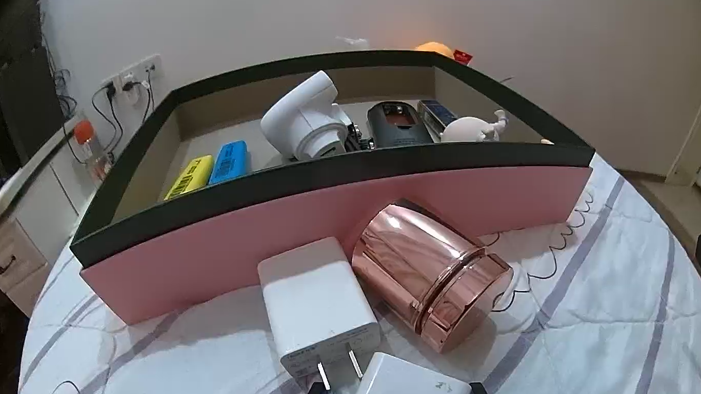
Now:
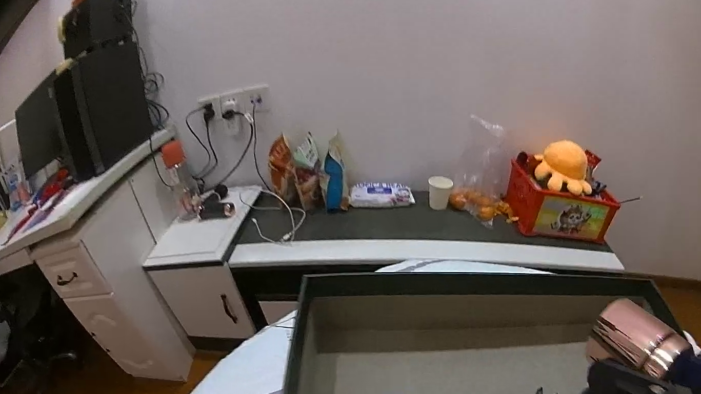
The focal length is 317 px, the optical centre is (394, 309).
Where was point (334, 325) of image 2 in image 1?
[192, 121]
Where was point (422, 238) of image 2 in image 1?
hidden
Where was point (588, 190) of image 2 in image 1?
hidden
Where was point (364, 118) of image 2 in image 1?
[244, 60]
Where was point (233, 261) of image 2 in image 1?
hidden
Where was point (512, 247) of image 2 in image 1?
hidden
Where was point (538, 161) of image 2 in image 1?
hidden
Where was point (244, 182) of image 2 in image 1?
hidden
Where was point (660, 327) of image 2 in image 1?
moved
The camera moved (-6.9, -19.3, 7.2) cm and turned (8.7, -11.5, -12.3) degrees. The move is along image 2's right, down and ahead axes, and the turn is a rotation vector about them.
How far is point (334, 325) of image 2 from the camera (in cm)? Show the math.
Match in image 1: (192, 121)
Lens distortion: too large to triangulate
Depth by eye ≈ 21.4 cm
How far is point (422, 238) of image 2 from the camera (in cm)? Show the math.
Match in image 1: hidden, so can't triangulate
Depth by eye ≈ 83.1 cm
